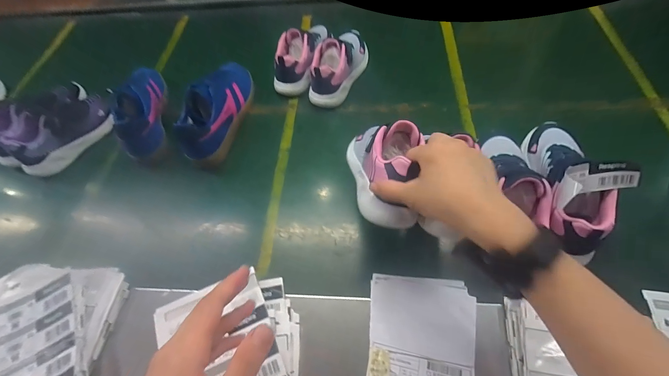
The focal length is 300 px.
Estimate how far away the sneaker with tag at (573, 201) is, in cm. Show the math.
Edge pixels: (532, 128), (635, 187)
Real size across the line of sight: about 17.4 cm
Apparent size = sqrt((635 - 532)^2 + (187 - 128)^2) = 119 px
Distance = focal length * real size / apparent size = 300 * 17.4 / 119 = 43.9 cm
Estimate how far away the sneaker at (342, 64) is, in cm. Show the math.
Edge pixels: (358, 32), (311, 103)
Real size across the line of sight: about 18.2 cm
Apparent size = sqrt((358 - 311)^2 + (103 - 32)^2) = 85 px
Distance = focal length * real size / apparent size = 300 * 18.2 / 85 = 64.2 cm
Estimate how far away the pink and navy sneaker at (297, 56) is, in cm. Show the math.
Edge pixels: (316, 25), (289, 96)
Real size across the line of sight: about 16.4 cm
Apparent size = sqrt((316 - 289)^2 + (96 - 25)^2) = 76 px
Distance = focal length * real size / apparent size = 300 * 16.4 / 76 = 64.7 cm
